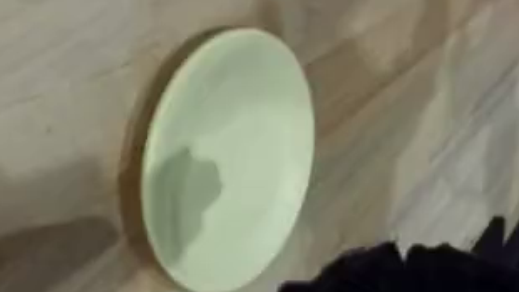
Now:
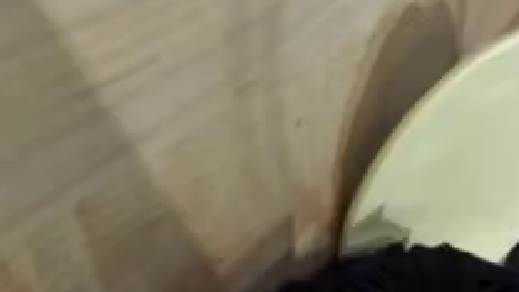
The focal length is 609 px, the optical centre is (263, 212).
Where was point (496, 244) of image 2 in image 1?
[289, 221]
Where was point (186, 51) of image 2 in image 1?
out of view
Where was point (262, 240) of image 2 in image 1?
[32, 223]
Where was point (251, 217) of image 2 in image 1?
[14, 205]
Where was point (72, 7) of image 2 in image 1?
out of view
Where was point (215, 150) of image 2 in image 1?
out of view
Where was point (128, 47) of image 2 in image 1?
out of view
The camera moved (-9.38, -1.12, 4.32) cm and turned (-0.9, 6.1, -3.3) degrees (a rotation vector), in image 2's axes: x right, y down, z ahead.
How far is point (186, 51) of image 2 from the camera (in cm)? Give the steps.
In image 1: out of view, so can't triangulate
Depth ~ 10.1 cm
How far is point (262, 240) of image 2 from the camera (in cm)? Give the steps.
In image 1: (32, 223)
Lens distortion: small
Corrected for the turn = (32, 223) rotated by (0.9, -6.1, 3.3) degrees = (-46, 198)
Disparity in x = -46 - 262 = -308 px
Pixels from centre = -46 - 263 = -309 px
Depth = (focal length * move right - pixels from centre * move ahead) / disparity = (609 * (-9.38) - (-309) * 4.32) / (-308) = (-5712.42 - (-1334.88)) / (-308) = -4377.54 / (-308) = 14.2 cm
